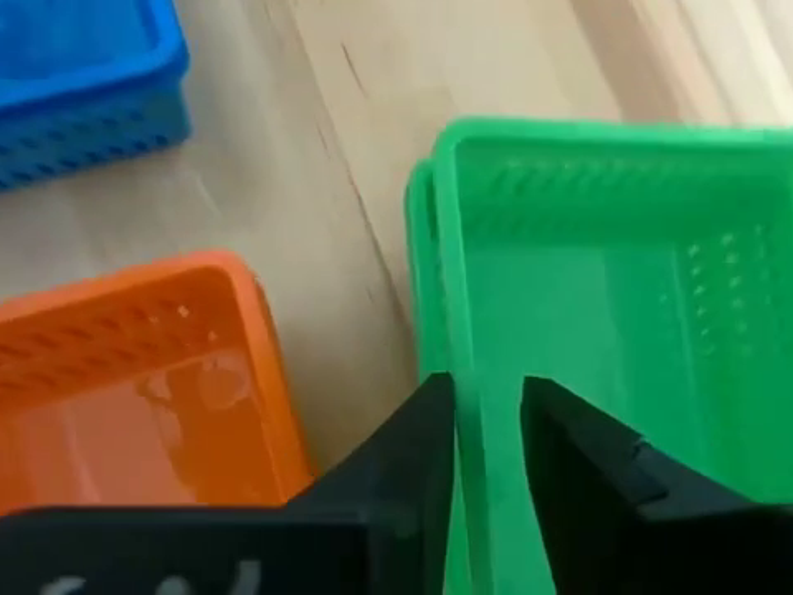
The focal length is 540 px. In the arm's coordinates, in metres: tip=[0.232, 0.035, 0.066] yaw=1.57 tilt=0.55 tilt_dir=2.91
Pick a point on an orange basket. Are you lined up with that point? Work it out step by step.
Orange basket: at (81, 397)
Spot straight below the gripper: (441, 391)
Gap right in the image ≈ -0.117 m
Gap up in the image ≈ -0.002 m
Image right, in the arm's axes = (cos(yaw), sin(yaw)) = (cos(1.57), sin(1.57)) = (0.001, 1.000)
Image up, in the arm's axes = (-sin(yaw), cos(yaw)) = (-1.000, 0.001)
Move = gap right · image right + gap up · image up = -0.117 · (0.001, 1.000) + (-0.002) · (-1.000, 0.001) = (0.002, -0.117) m
Target = tip + move = (0.232, 0.035) + (0.002, -0.117) = (0.234, -0.082) m
Distance to move = √(0.002² + (-0.117)²) = 0.117 m
Lined up (within 0.02 m)? 0.117 ≥ 0.02, so no
